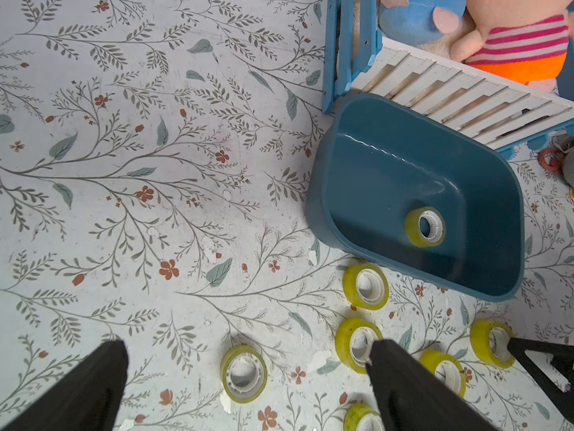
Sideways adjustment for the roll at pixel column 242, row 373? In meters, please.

left: 0.013 m

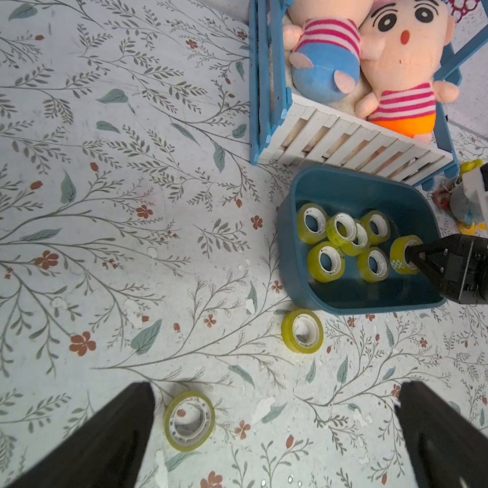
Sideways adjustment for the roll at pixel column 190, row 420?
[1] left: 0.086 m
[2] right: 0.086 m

1

